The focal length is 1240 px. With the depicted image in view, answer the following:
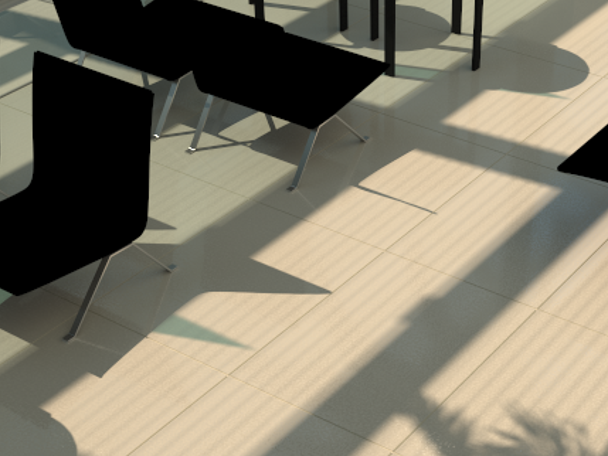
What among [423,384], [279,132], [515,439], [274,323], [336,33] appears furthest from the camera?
[336,33]

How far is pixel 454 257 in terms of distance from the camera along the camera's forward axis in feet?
19.0

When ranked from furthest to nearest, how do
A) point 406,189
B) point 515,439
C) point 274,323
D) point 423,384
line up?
point 406,189
point 274,323
point 423,384
point 515,439

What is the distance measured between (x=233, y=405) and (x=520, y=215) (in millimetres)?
1925

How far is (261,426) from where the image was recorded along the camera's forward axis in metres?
4.82

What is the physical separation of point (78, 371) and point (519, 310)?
1.91 m

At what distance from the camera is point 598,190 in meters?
6.25

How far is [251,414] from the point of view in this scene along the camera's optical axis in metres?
4.88

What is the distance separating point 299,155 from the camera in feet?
21.8

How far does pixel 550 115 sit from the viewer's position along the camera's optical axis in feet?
22.8

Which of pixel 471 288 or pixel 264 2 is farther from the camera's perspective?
pixel 264 2

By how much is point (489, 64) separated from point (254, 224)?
2.20m

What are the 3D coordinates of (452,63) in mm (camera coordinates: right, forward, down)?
(900, 7548, -981)

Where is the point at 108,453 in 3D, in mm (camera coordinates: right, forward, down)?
(-744, 4723, 864)

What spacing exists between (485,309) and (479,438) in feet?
2.81

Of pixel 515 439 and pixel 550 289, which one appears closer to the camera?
pixel 515 439

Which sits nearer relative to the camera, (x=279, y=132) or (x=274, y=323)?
(x=274, y=323)

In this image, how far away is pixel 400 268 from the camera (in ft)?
18.8

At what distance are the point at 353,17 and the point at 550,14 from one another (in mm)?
1274

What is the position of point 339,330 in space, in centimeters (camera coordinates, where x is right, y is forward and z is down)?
(15, 533, 44)

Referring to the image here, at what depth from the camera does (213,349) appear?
5.25m

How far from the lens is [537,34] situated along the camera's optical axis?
7.87 m

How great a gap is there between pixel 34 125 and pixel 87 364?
1.22 m
